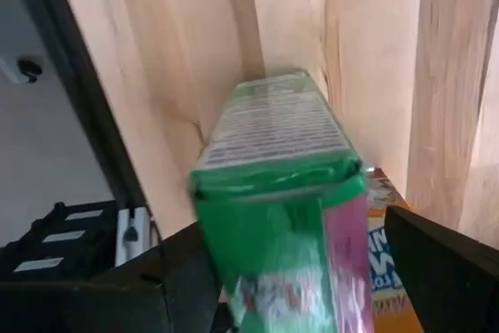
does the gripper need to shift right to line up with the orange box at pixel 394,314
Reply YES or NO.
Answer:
YES
